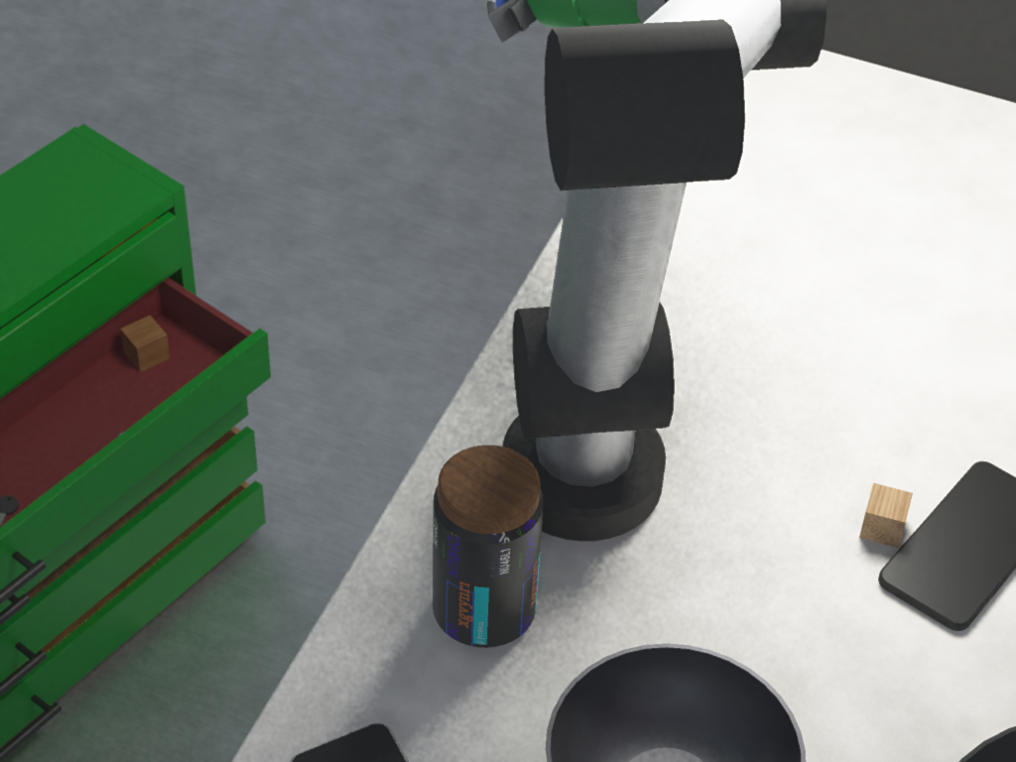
- does the camera sit more than 0.7 meters from the spot at pixel (931, 169)
Answer yes or no.
= Yes.
- does the camera sit more than 0.7 meters from the spot at pixel (659, 654)
Answer yes or no.
= Yes.
- does the camera sit more than 3 meters from the phone at (958, 550)
Answer yes or no.
= No.
- does the camera sit more than 0.6 meters from the jar at (486, 546)
Answer yes or no.
= Yes.
